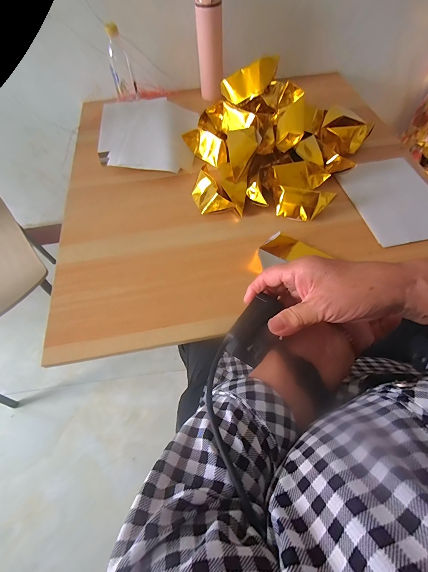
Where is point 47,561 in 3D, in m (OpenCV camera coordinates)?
(-0.384, 0.633, 0.630)

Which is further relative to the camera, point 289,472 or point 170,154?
point 170,154

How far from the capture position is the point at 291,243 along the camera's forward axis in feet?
1.614

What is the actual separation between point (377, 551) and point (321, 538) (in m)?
0.029

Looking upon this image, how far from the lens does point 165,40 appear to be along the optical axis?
2.199 feet

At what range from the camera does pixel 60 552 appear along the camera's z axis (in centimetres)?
64.3

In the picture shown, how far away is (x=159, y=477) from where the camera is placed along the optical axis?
0.186m

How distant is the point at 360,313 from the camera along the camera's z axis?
9.16 inches

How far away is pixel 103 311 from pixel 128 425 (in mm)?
540

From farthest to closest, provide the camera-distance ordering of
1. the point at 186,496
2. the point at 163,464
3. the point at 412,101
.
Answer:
the point at 412,101, the point at 163,464, the point at 186,496

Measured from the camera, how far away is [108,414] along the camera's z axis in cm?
82.5

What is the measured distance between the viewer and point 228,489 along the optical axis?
0.576ft

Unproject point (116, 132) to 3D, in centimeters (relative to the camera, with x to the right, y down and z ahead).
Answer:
(-23.1, -36.2, 64.7)

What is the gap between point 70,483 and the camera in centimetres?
73.1

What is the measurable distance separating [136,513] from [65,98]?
946mm

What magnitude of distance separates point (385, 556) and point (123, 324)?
1.259ft

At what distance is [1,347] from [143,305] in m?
0.781

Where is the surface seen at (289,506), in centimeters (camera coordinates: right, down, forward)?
(4.4, 12.7, 15.8)

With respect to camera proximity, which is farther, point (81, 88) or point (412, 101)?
point (412, 101)

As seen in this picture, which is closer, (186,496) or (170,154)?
(186,496)

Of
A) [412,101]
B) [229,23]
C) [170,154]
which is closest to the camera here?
[170,154]

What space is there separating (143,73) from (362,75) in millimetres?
653

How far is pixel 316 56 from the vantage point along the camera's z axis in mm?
815
